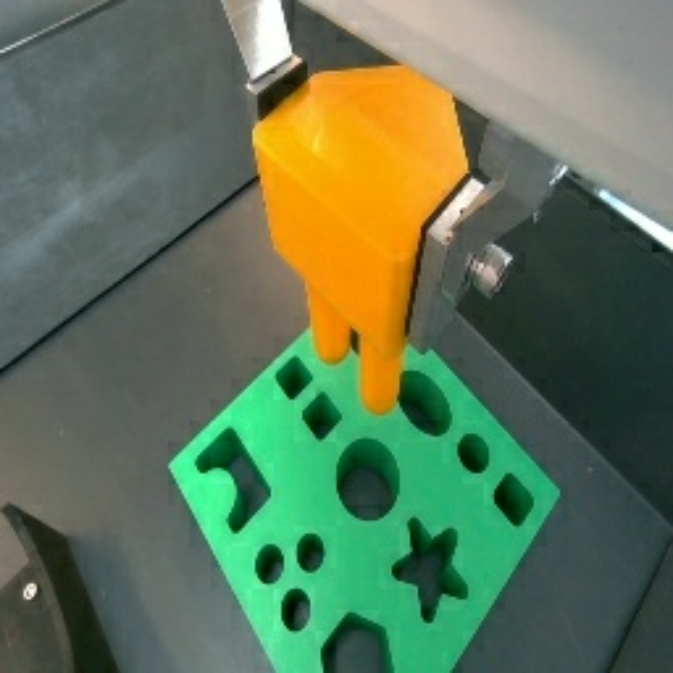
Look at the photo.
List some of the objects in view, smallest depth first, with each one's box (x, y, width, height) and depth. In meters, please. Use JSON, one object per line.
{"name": "black plastic part", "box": [0, 505, 118, 168], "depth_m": 0.283}
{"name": "green shape sorting board", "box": [171, 334, 389, 339], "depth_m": 0.321}

